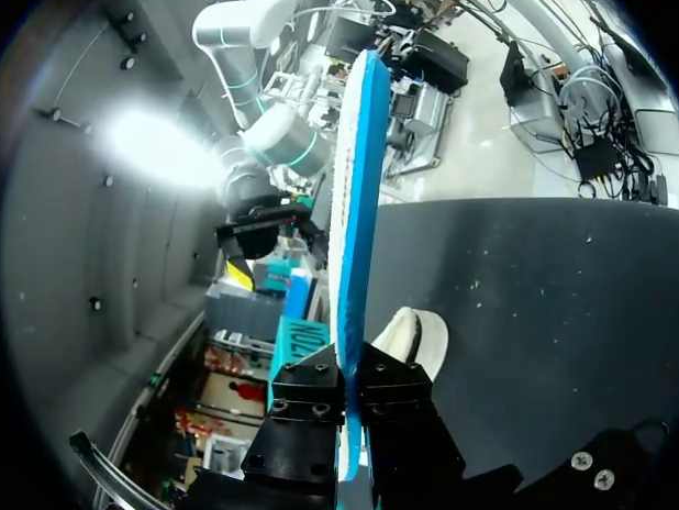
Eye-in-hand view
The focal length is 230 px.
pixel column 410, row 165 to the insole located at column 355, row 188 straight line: 83.5 in.
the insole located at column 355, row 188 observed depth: 2.5 in.
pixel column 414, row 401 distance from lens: 2.7 in.
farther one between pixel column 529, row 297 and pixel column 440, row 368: Pixel column 440, row 368.
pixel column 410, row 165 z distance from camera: 75.8 in.
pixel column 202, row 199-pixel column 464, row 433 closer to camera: Pixel column 464, row 433.
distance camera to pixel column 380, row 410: 2.6 in.
